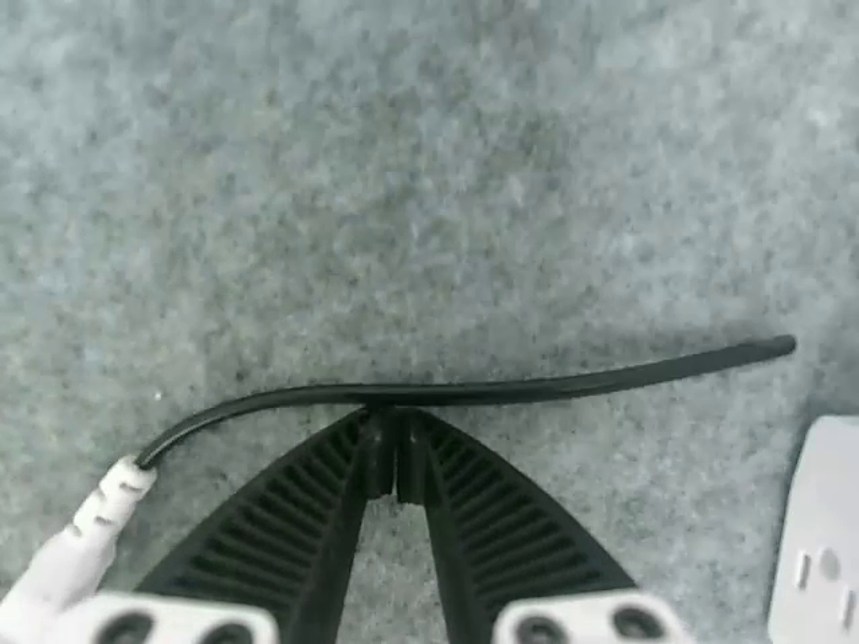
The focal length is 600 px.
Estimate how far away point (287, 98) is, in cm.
11.2
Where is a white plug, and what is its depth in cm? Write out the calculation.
Position in the image: (67, 569)
Edge pixels: (54, 535), (102, 577)
Size in the image = sqrt((102 - 54)**2 + (577 - 535)**2) = 64 px
True size ~ 1.2 cm
Distance = focal length * true size / size in the image = 600 * 1.2 / 64 = 11.2 cm
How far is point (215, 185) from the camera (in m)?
0.114
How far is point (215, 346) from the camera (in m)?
0.118
